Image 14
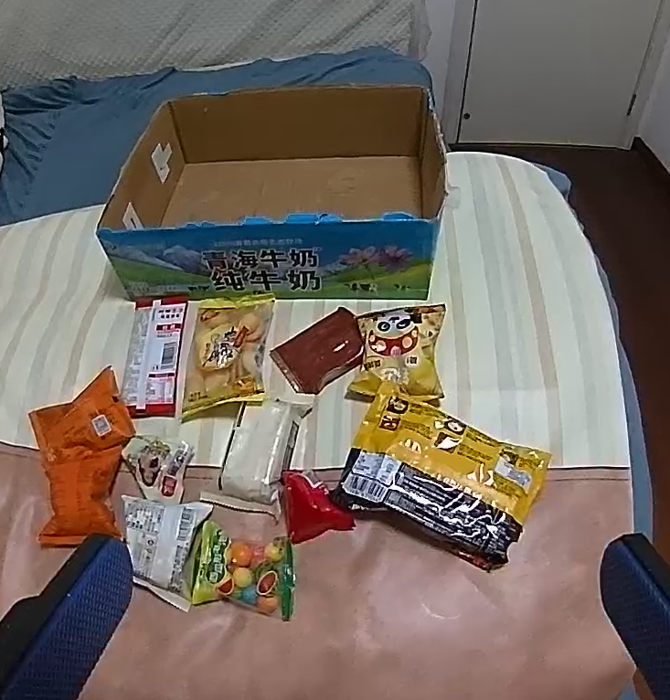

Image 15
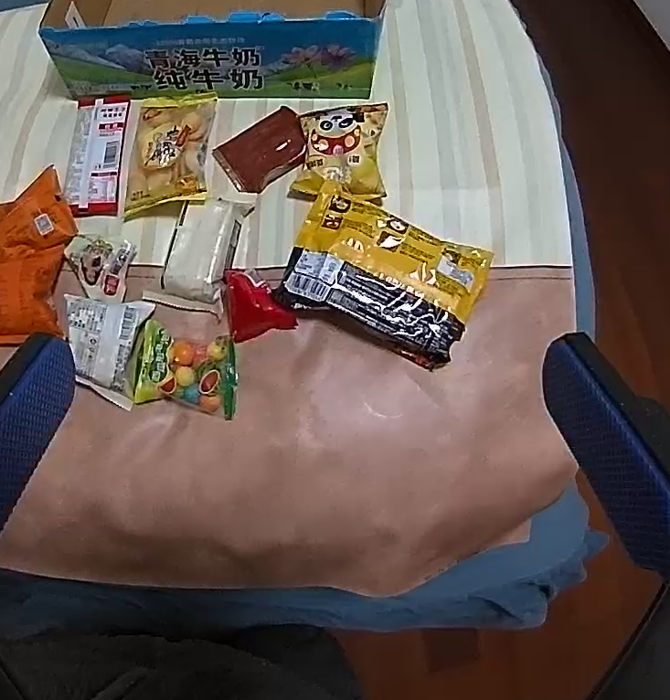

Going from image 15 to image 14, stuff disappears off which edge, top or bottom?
bottom
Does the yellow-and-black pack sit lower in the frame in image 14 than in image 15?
yes
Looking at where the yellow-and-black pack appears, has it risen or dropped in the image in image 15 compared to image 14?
risen
